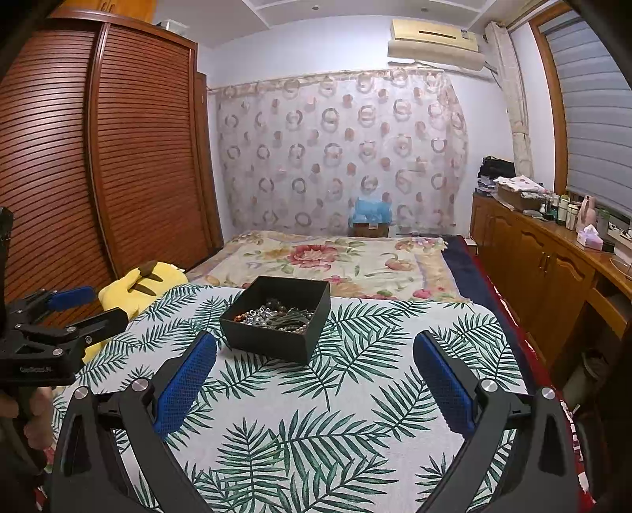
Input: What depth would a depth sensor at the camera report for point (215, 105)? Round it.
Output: The image puts point (215, 105) at a depth of 1.9 meters.
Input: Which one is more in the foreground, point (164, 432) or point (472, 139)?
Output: The nearer to the camera, of point (164, 432) and point (472, 139), is point (164, 432).
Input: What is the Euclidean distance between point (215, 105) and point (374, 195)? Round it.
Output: The distance of point (215, 105) from point (374, 195) is about 1.8 meters.
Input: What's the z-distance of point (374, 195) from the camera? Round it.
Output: The distance from the camera to point (374, 195) is 2.1 meters.
